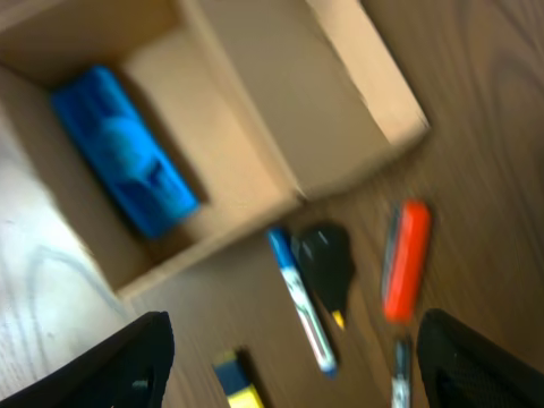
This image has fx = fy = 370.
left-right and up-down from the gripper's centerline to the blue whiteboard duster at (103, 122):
159 millimeters left, 5 millimeters up
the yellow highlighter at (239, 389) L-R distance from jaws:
47 millimeters left
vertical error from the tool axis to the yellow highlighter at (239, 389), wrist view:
209 millimeters down
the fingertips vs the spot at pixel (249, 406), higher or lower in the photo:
Higher
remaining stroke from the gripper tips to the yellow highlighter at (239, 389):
150 millimeters
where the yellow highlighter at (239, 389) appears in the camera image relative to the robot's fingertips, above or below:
Below
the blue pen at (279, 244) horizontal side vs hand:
Left
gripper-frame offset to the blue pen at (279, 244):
13 millimeters left, 99 millimeters down, 211 millimeters forward
